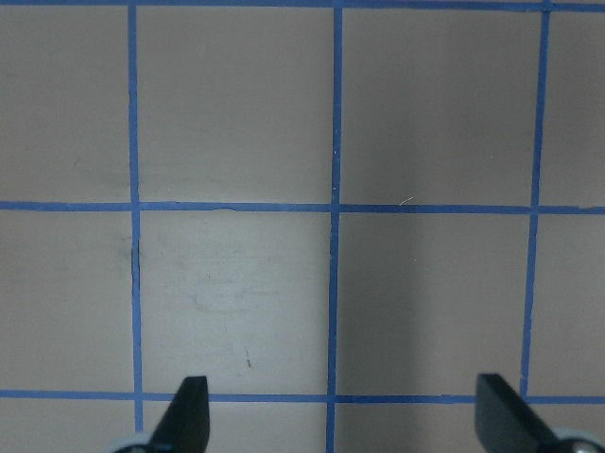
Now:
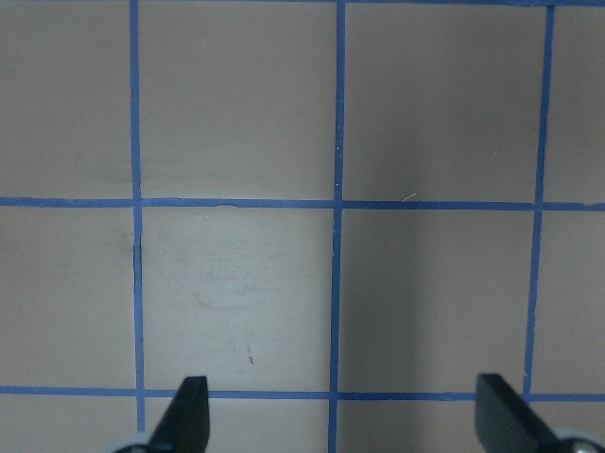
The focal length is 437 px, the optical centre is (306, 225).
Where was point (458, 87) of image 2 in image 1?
[455, 91]
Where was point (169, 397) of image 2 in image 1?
[167, 401]
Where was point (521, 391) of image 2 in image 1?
[519, 393]
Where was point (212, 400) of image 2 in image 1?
[211, 403]
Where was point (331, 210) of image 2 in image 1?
[328, 214]
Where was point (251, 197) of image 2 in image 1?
[249, 201]
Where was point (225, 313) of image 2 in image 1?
[223, 317]
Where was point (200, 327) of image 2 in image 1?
[199, 331]
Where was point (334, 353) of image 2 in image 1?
[332, 356]
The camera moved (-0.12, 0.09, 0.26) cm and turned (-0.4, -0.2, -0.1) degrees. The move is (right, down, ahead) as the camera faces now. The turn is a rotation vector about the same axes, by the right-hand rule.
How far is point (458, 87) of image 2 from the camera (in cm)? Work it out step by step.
Match in image 1: (455, 91)
Lens distortion: small
With the camera's turn undone = (455, 91) rotated by (0.4, 0.2, 0.1) degrees = (457, 88)
Disparity in x = 457 - 458 = -1 px, too small to triangulate
Depth by eye: about 51.4 cm
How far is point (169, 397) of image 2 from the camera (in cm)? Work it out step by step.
Match in image 1: (167, 401)
Lens distortion: small
With the camera's turn undone = (167, 401) rotated by (0.4, 0.2, 0.1) degrees = (169, 397)
Disparity in x = 169 - 169 = 0 px, too small to triangulate
Depth by eye: about 54.6 cm
